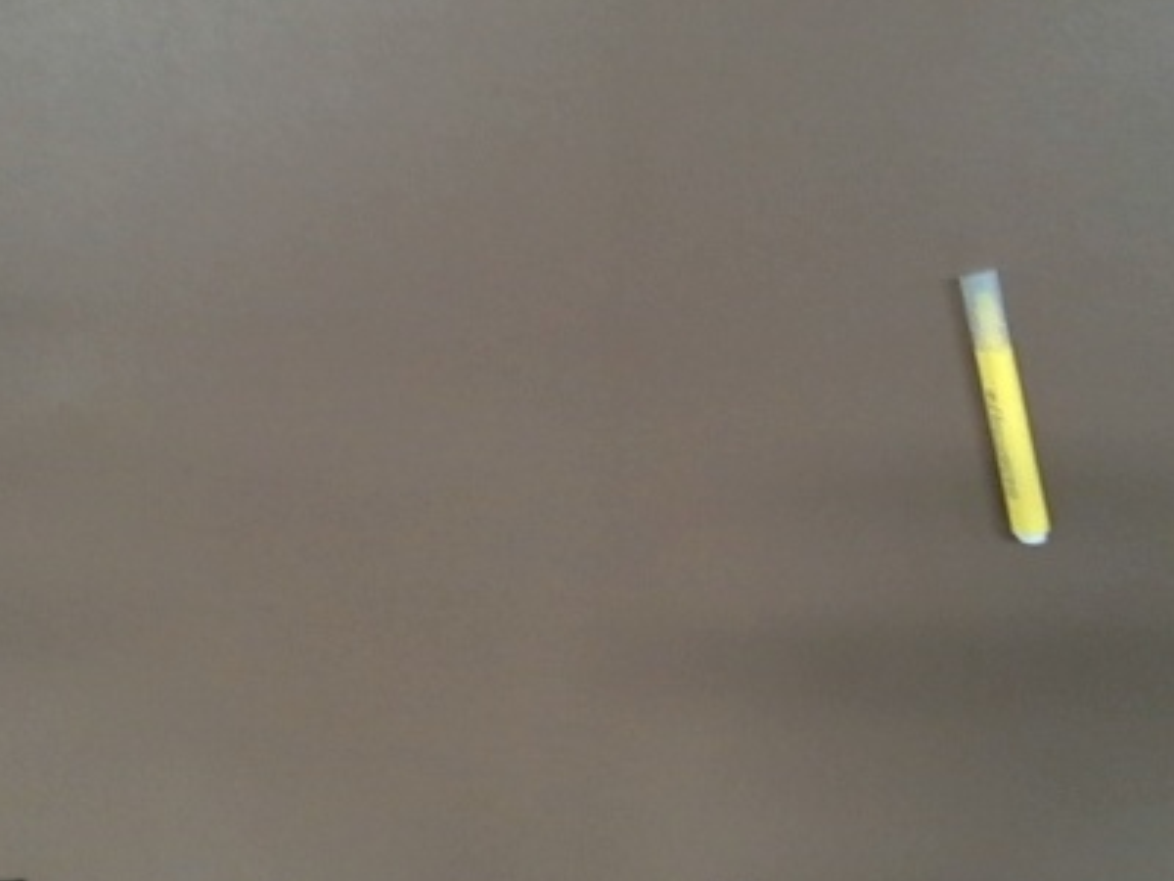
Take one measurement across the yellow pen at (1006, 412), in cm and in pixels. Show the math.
Actual span ≈ 13.2 cm
Opposite edges: (978, 275), (1034, 545)
Apparent span = √((1034 − 978)² + (545 − 275)²) = 276 px
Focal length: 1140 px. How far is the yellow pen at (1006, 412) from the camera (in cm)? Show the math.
Depth = focal length × actual span / apparent span = 1140 × 13.2 / 276 = 54.5 cm
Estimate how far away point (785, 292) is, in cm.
52.9
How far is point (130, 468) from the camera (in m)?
0.589
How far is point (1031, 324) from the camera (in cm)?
52.0
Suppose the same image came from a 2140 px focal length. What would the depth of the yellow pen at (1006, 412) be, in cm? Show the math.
Depth = focal length × actual span / apparent span = 2140 × 13.2 / 276 = 102.3 cm
